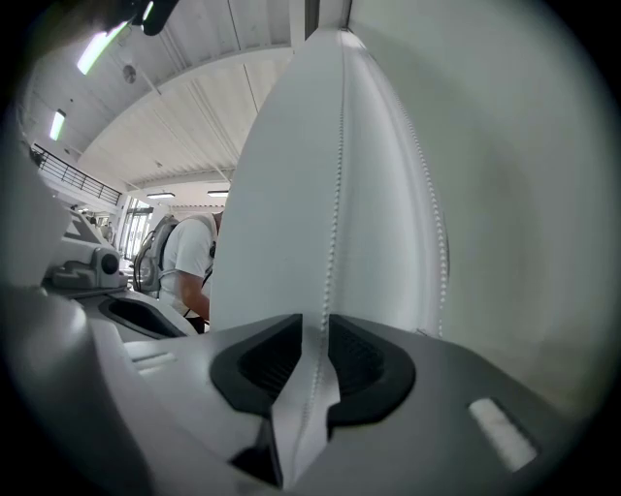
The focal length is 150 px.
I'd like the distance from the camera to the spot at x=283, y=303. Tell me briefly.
Close to 4.2 inches.
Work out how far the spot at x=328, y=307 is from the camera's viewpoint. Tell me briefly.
4.6 inches or so.
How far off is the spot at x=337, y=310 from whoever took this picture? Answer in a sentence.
It's about 4.6 inches away.
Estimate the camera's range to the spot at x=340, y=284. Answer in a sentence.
That's 4.8 inches.
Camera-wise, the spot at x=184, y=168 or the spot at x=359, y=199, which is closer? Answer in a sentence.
The spot at x=359, y=199 sits closer.
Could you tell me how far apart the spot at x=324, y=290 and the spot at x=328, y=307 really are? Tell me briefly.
Somewhere around 0.6 inches.
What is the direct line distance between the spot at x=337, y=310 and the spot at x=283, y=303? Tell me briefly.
Roughly 1.8 inches.
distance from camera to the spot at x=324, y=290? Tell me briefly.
Roughly 4.8 inches from the viewpoint.
